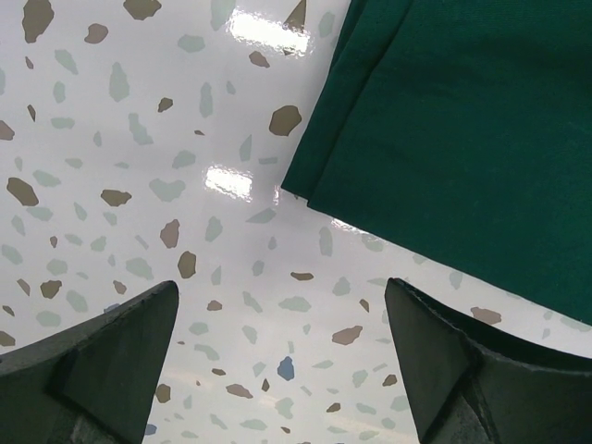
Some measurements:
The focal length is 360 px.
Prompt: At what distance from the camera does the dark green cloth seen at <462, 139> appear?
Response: Estimated at 18.8 cm.

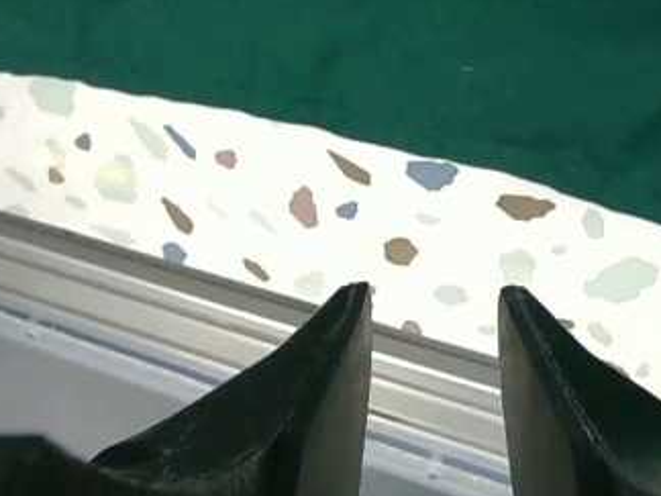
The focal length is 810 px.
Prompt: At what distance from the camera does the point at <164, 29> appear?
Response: Estimated at 26.1 cm.

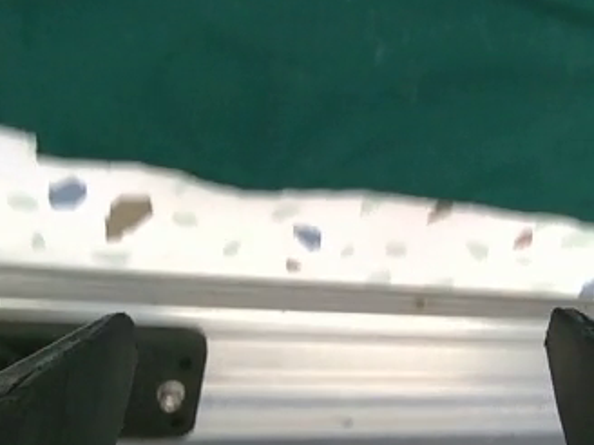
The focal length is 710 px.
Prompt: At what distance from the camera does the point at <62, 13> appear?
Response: Estimated at 25.4 cm.

